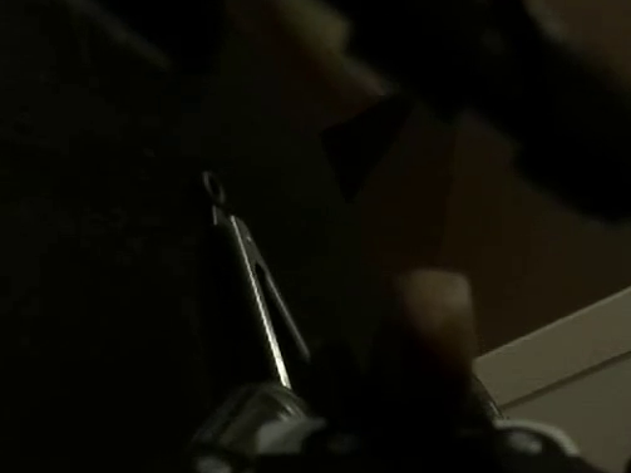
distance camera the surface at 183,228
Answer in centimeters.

49.6 centimeters.

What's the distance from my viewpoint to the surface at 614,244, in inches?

81.3 inches.

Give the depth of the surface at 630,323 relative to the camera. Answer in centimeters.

196.9 centimeters.

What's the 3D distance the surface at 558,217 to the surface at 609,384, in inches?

15.2 inches.

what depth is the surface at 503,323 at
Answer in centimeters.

214.7 centimeters.

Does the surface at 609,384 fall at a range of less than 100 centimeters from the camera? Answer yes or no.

No.

